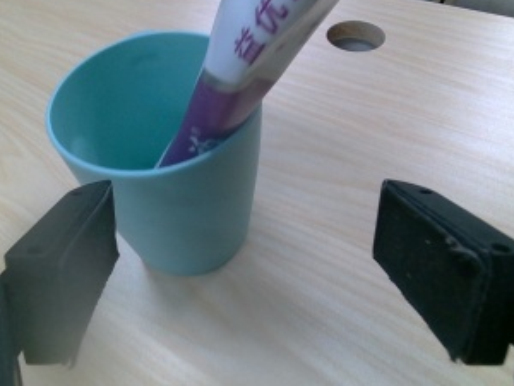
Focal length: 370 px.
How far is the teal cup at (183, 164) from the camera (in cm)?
18.6
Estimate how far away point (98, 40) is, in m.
0.37
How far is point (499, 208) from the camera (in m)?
0.21
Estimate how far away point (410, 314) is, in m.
0.18
